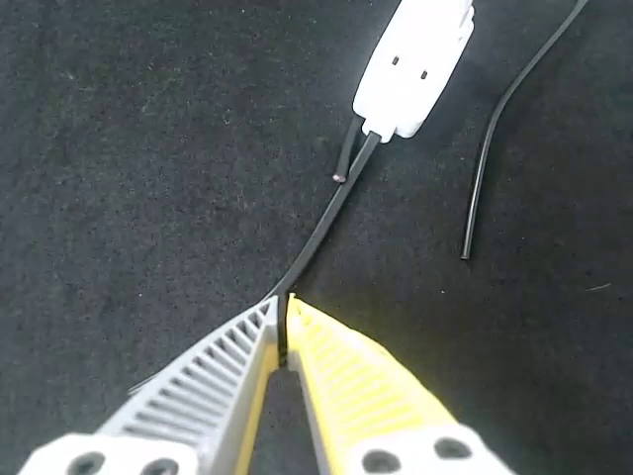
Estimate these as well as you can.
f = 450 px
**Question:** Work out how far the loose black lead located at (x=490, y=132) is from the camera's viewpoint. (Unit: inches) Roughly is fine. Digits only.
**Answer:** 7

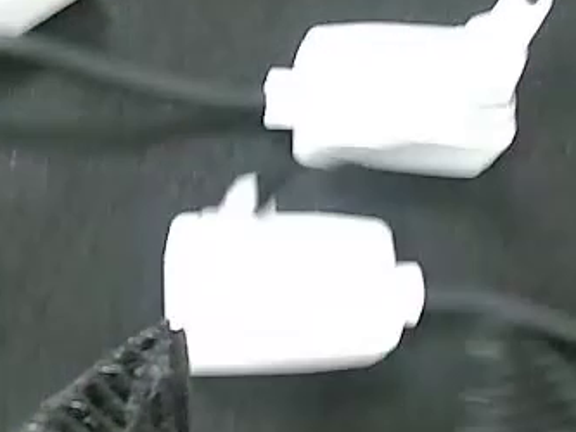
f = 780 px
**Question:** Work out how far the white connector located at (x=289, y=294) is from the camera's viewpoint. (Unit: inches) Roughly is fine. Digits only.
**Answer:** 6

